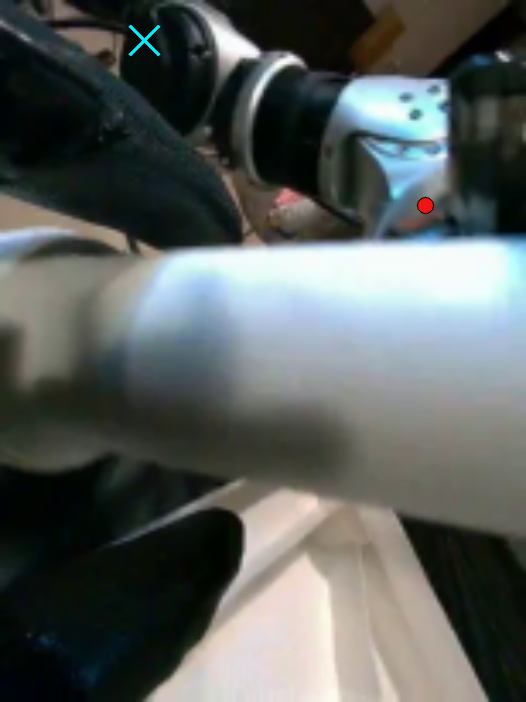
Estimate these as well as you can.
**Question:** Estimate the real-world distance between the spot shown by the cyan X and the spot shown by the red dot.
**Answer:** 159 mm

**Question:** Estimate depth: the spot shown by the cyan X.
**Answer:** 205 mm

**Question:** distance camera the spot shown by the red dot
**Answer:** 156 mm

